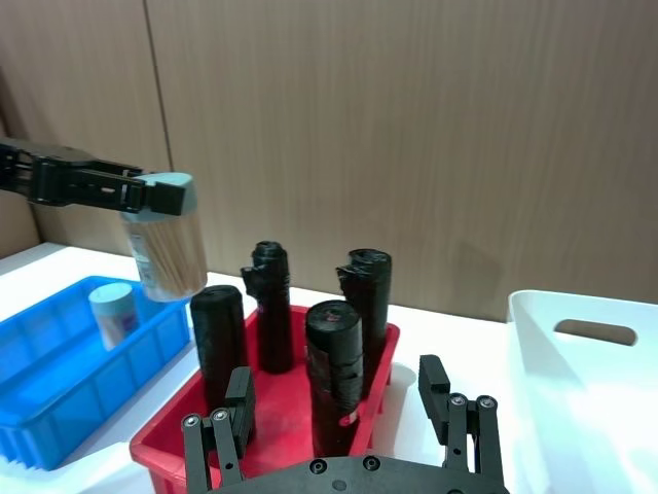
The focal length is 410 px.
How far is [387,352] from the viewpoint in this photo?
1.369ft

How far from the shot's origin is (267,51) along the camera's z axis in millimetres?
569

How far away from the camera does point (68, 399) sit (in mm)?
375

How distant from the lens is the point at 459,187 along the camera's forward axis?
54.2cm

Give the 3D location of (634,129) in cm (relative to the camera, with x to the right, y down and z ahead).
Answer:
(34.2, -13.2, 44.6)

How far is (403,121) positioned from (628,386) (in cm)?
40.4

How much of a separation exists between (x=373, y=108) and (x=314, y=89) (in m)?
0.09

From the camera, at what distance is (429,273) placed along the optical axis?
607 mm

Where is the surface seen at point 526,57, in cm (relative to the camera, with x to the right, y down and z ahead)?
(22.8, -21.7, 45.7)

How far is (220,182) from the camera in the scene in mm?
682

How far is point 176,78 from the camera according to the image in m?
0.64

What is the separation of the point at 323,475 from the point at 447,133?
0.49 m

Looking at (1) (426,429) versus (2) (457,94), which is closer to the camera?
(1) (426,429)

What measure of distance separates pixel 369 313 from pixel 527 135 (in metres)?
0.29

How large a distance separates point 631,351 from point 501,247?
188 mm

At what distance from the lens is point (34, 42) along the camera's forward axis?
0.71m

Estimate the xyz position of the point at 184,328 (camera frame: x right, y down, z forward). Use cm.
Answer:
(-19.1, 10.9, 54.3)

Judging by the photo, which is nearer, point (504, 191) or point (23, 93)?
point (504, 191)

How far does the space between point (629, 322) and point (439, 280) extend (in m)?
0.24

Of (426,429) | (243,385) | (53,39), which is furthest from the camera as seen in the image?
(53,39)

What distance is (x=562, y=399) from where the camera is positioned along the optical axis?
44.5cm

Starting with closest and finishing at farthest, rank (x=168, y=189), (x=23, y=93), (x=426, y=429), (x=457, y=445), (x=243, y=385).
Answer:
(x=457, y=445)
(x=243, y=385)
(x=168, y=189)
(x=426, y=429)
(x=23, y=93)

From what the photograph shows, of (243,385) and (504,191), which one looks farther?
(504,191)
